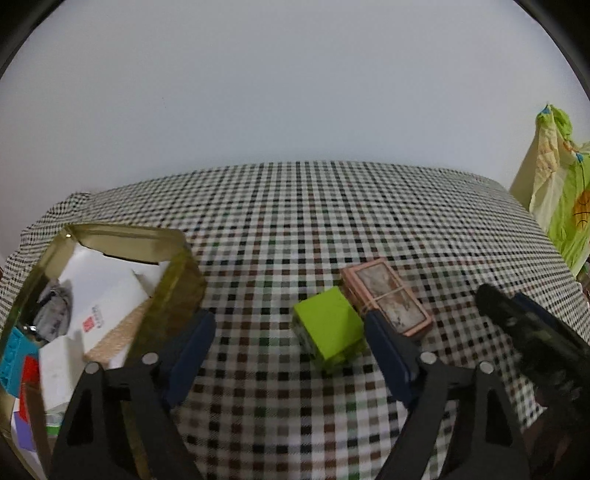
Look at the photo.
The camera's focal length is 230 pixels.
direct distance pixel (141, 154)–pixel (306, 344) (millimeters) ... 381
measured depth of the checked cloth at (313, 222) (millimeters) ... 223
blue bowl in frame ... nope
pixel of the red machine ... not visible
